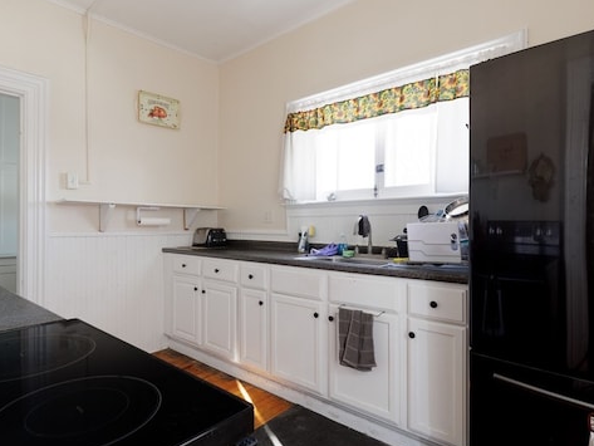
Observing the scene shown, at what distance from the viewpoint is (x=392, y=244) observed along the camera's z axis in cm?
243

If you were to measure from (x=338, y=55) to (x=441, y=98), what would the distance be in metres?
0.87

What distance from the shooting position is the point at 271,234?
10.1 ft

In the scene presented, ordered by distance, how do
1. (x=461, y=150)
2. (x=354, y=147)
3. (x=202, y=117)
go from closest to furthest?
(x=461, y=150)
(x=354, y=147)
(x=202, y=117)

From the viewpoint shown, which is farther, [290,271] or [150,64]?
[150,64]

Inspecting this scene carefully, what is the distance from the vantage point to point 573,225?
124cm

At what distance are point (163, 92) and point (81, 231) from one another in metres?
1.40

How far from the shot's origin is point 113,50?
2.76 m

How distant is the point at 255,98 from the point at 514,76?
7.37 feet

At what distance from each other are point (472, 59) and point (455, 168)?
615 mm

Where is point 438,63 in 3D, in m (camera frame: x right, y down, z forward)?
(0.83, -0.95, 2.28)

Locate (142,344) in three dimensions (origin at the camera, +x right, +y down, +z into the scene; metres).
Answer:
(-1.31, 1.03, 2.93)

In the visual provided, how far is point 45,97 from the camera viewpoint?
7.74 feet

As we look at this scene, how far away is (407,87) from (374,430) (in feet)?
6.52

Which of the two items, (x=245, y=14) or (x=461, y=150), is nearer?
(x=461, y=150)

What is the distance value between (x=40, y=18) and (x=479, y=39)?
281 cm

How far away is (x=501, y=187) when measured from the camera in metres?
1.38

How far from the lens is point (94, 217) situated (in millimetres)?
2653

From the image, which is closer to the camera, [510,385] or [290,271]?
[510,385]

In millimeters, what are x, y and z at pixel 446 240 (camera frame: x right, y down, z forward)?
(722, 88, 1882)

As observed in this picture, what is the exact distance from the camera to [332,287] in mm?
2028

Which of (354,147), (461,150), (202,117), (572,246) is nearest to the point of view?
(572,246)

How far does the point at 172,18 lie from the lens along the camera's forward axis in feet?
9.00
